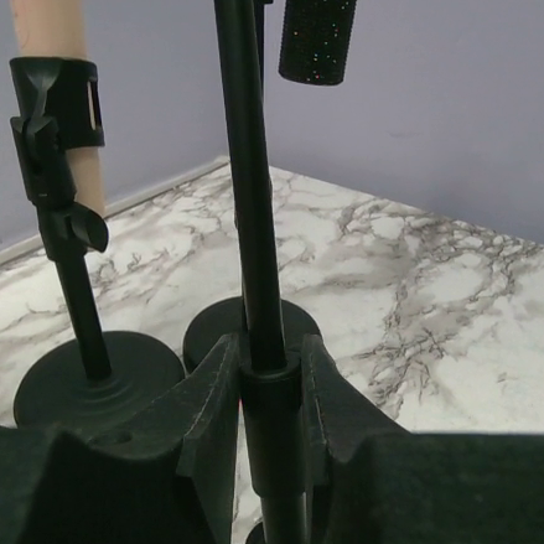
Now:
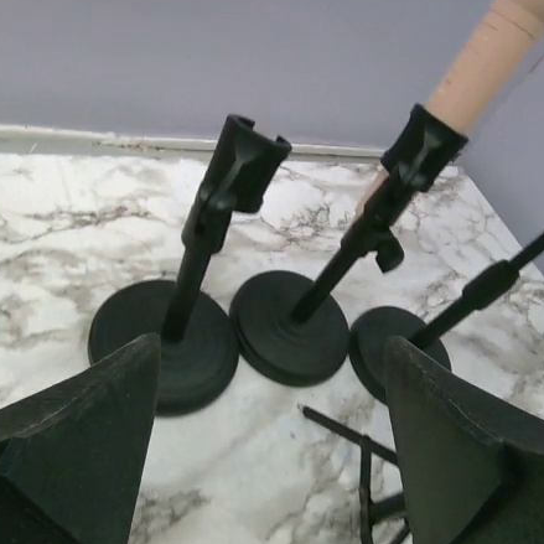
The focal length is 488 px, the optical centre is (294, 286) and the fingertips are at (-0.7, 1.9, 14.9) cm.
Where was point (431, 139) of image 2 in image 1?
[43, 80]
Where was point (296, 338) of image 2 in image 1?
[109, 395]
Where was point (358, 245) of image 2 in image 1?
[62, 244]
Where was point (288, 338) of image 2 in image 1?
[94, 404]
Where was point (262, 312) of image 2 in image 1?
[50, 398]
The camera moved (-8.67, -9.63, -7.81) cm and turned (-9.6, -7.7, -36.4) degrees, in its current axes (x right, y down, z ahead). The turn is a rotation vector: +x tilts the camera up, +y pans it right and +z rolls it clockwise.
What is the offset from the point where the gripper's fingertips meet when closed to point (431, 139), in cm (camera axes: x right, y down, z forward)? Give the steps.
Match in image 1: (43, 80)
Lens distortion: small
Without the rotation = (43, 80) rotated by (9.6, 7.7, 36.4) degrees = (299, -110)
Disparity in y = -110 - 139 = -249 px
Pixels from centre = -110 - 286 = -396 px
Depth = (focal length * move down - pixels from centre * move ahead) / disparity = (488 * (-9.63) - (-396) * (-7.81)) / (-249) = (-4699.44 - 3092.76) / (-249) = -7792.2 / (-249) = 31.3 cm
Right of the camera = (x - centre x) * depth / focal length = (431 - 294) * 31.3 / 488 = 8.8 cm
Down from the camera = (y - centre y) * depth / focal length = (139 - 286) * 31.3 / 488 = -9.4 cm
Offset = (right, down, depth) - fingertips = (8.8, -9.4, 31.3) - (-0.7, 1.9, 14.9) = (9.5, -11.3, 16.4) cm
If I closed now, would that point be between the fingertips? no
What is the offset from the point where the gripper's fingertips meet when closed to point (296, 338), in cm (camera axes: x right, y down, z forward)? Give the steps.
Match in image 1: (109, 395)
Lens distortion: small
Without the rotation = (109, 395) rotated by (9.6, 7.7, 36.4) degrees = (175, 209)
Disparity in y = 209 - 338 = -129 px
Pixels from centre = 209 - 286 = -77 px
Depth = (focal length * move down - pixels from centre * move ahead) / disparity = (488 * (-9.63) - (-77) * (-7.81)) / (-129) = (-4699.44 - 601.37) / (-129) = -5300.81 / (-129) = 41.1 cm
Right of the camera = (x - centre x) * depth / focal length = (296 - 294) * 41.1 / 488 = 0.2 cm
Down from the camera = (y - centre y) * depth / focal length = (338 - 286) * 41.1 / 488 = 4.4 cm
Offset = (right, down, depth) - fingertips = (0.2, 4.4, 41.1) - (-0.7, 1.9, 14.9) = (0.9, 2.5, 26.2) cm
If I closed now, would that point be between the fingertips? no
